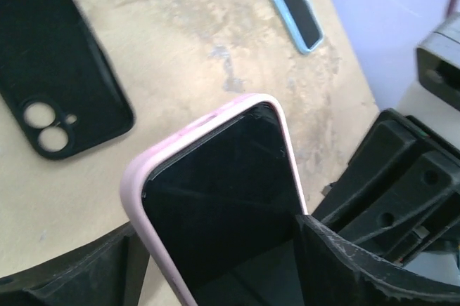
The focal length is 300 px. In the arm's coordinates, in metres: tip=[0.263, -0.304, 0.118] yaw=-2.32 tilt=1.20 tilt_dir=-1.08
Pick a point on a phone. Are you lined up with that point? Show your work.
Phone: at (216, 225)
Spot straight below the gripper: (222, 222)
Error right in the picture ≈ -0.020 m
Error up in the picture ≈ -0.004 m
Picture right, in the arm's axes = (cos(yaw), sin(yaw)) = (cos(-2.32), sin(-2.32)) = (-0.681, -0.732)
Picture up, in the arm's axes = (-sin(yaw), cos(yaw)) = (0.732, -0.681)
Move = error right × picture right + error up × picture up = -0.020 × (-0.681, -0.732) + (-0.004) × (0.732, -0.681) = (0.011, 0.017) m
Target = tip + move = (0.263, -0.304) + (0.011, 0.017) = (0.274, -0.287) m
Length of the move = √(0.011² + 0.017²) = 0.02025 m
Lined up (within 0.02 m)? 0.02025 ≥ 0.02, so no
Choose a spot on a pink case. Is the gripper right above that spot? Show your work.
Pink case: at (136, 210)
Spot straight below the gripper: (222, 222)
Error right in the picture ≈ -0.054 m
Error up in the picture ≈ -0.001 m
Picture right, in the arm's axes = (cos(yaw), sin(yaw)) = (cos(-2.32), sin(-2.32)) = (-0.681, -0.732)
Picture up, in the arm's axes = (-sin(yaw), cos(yaw)) = (0.732, -0.681)
Move = error right × picture right + error up × picture up = -0.054 × (-0.681, -0.732) + (-0.001) × (0.732, -0.681) = (0.036, 0.040) m
Target = tip + move = (0.263, -0.304) + (0.036, 0.040) = (0.299, -0.264) m
Length of the move = √(0.036² + 0.040²) = 0.054 m
Lined up (within 0.02 m)? 0.054 ≥ 0.02, so no
